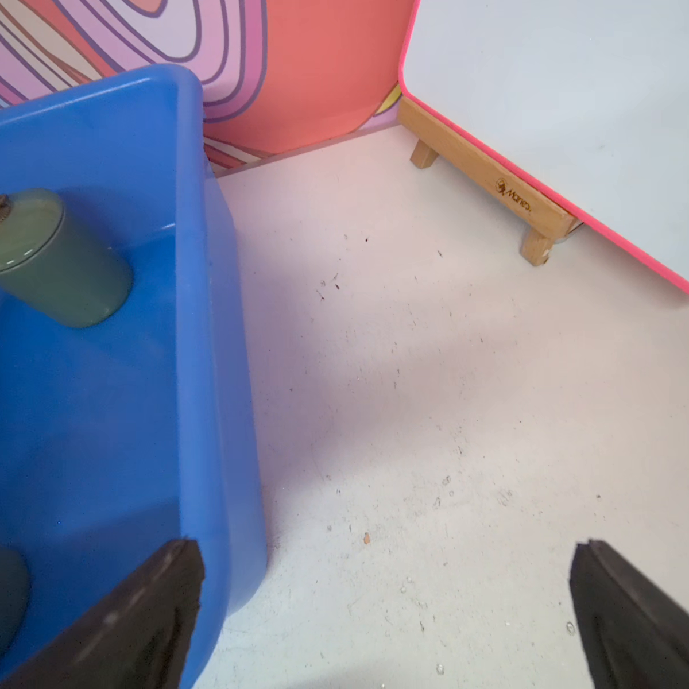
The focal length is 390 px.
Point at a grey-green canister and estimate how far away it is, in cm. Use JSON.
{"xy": [27, 245], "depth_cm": 29.4}
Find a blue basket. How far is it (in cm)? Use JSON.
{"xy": [53, 441], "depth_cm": 31.4}
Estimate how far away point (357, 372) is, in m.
0.309
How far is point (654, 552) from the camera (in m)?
0.233
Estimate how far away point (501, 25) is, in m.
0.292
